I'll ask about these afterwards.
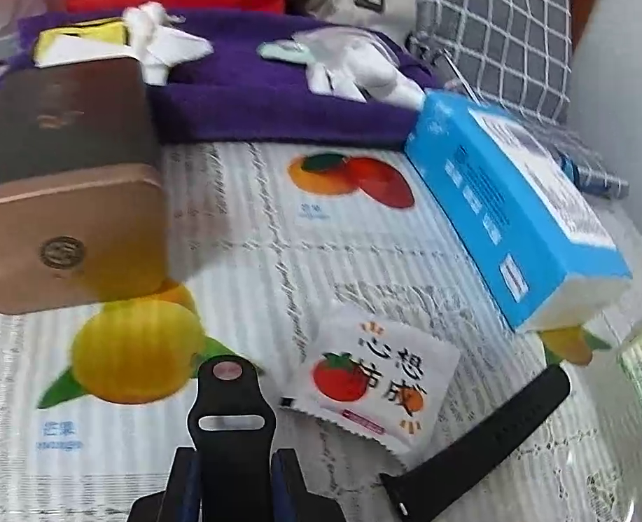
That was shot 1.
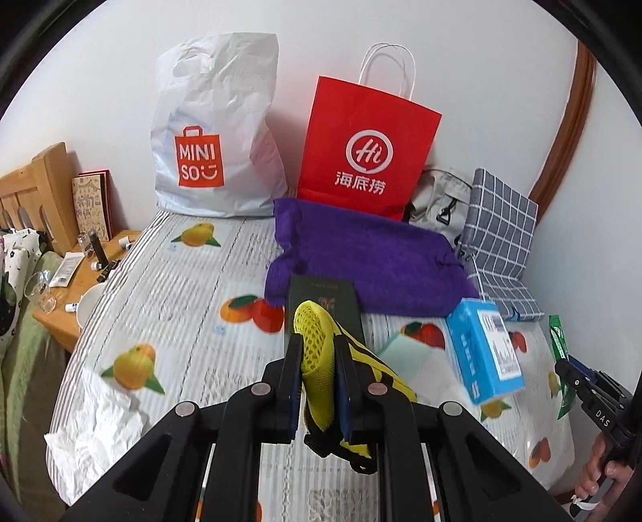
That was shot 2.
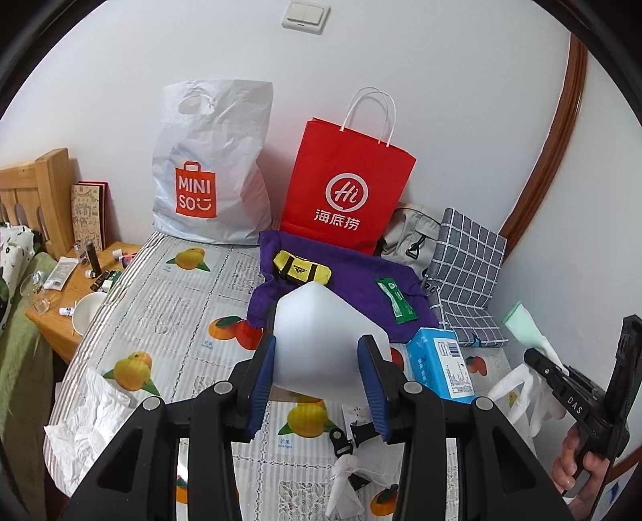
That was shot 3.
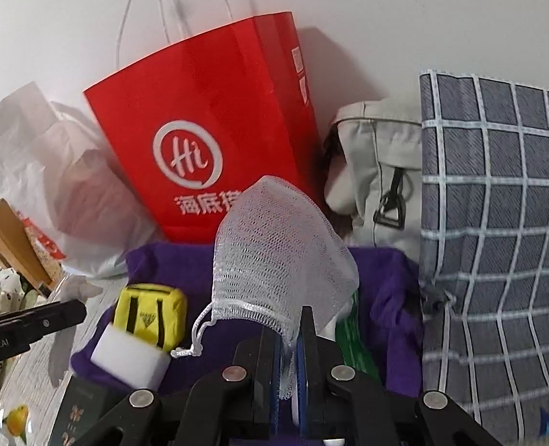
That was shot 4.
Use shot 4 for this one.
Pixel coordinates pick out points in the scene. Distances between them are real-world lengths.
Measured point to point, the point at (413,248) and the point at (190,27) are 38.1 cm apart.
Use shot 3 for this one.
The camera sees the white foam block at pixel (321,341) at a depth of 10.7 cm.
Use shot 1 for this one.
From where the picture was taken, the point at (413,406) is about 16.6 cm away.
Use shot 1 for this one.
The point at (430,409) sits 17.0 cm from the camera.
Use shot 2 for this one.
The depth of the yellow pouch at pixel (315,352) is 10.0 cm.
